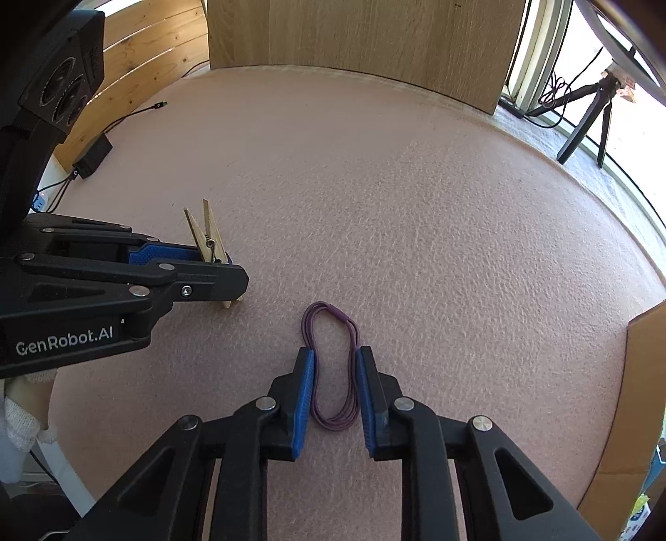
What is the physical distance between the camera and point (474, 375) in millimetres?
121

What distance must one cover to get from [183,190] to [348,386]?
0.663 ft

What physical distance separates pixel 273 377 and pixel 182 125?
32.3cm

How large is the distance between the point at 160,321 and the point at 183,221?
79 millimetres

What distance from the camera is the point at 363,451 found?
0.109 metres

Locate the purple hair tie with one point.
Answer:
[333,366]

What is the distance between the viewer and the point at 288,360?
12.8 centimetres

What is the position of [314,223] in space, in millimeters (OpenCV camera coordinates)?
(-13, -42, 162)

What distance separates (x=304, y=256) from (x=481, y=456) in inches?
5.29

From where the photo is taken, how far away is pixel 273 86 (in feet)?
0.876

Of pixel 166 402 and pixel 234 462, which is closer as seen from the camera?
pixel 234 462

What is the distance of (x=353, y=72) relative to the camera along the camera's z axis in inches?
11.25

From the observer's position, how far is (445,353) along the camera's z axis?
12.7 centimetres

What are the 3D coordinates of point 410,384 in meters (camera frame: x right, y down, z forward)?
(0.039, 0.049, 0.122)

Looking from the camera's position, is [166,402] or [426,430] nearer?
[426,430]

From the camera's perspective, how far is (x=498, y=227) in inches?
6.33

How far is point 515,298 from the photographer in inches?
5.45

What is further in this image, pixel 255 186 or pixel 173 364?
pixel 255 186
